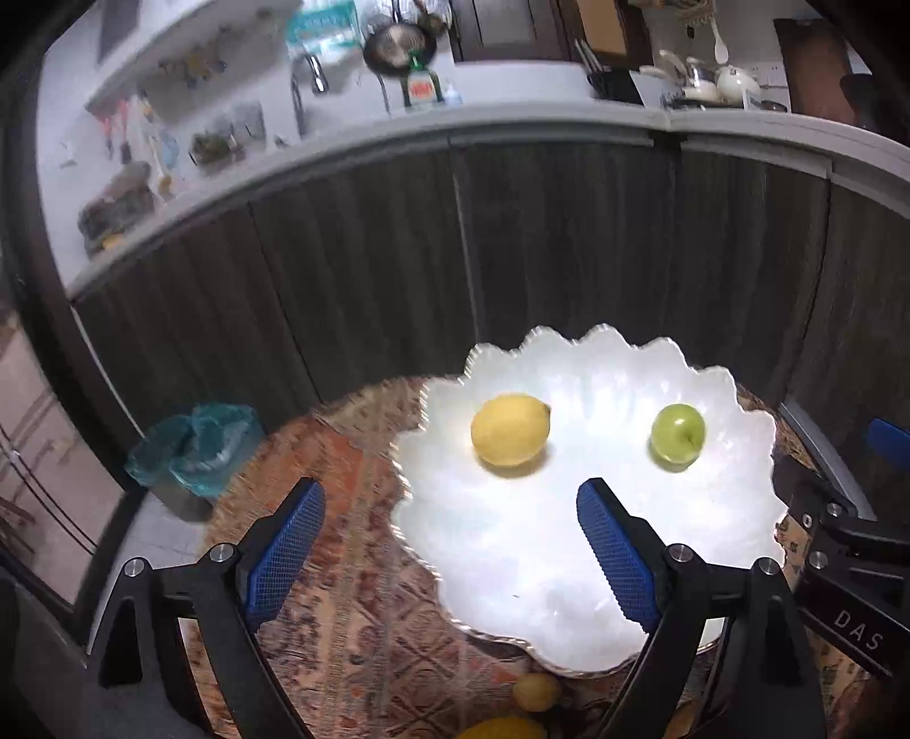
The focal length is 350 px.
The lemon near 510,427: how wide?
0.059 m.

Work out how far the green apple near 677,432 is from the camera's viewpoint.
0.228 m.

I need the actual distance from the white scalloped bowl near 504,545 to the green apple near 677,432, not the on-screen one.
0.157 m.

